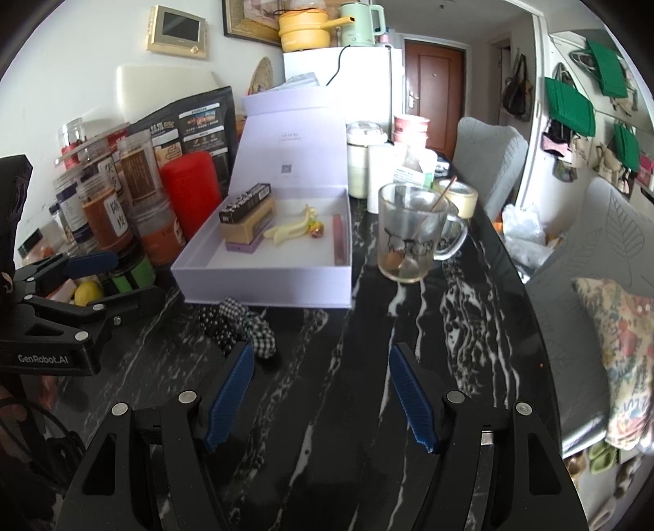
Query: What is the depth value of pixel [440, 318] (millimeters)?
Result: 268 millimeters
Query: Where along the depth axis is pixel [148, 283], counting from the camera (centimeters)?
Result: 32.2 centimeters
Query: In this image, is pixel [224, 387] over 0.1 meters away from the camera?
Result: no
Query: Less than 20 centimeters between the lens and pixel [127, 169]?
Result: no
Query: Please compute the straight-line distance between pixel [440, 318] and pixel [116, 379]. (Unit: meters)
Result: 0.399 meters
